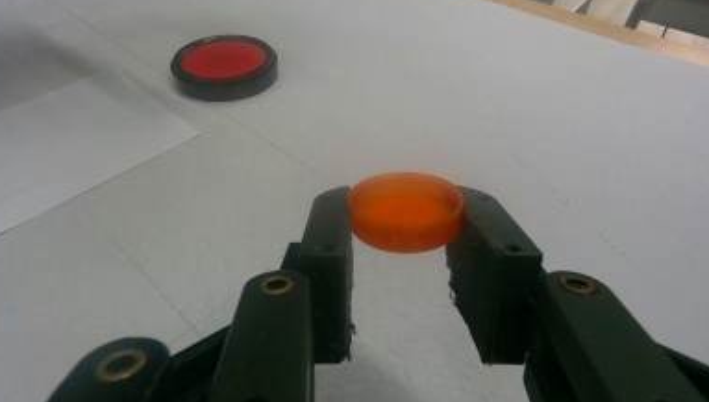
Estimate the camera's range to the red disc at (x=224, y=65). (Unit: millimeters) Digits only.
263
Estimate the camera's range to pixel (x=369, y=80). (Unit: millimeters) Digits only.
278
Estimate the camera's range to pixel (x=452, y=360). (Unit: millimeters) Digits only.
145
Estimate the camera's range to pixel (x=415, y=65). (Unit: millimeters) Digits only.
295
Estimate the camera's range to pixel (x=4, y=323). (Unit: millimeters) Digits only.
151
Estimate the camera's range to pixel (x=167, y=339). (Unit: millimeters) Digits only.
148
